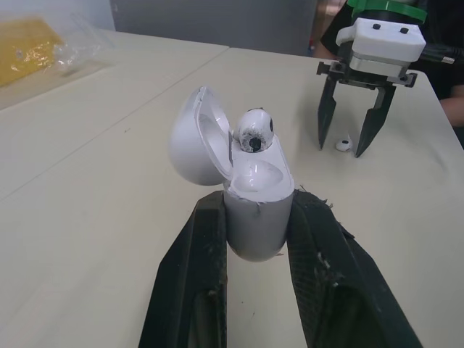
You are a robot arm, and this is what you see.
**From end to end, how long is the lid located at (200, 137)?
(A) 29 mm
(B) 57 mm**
(A) 29 mm

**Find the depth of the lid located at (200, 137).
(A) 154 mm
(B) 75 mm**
(B) 75 mm

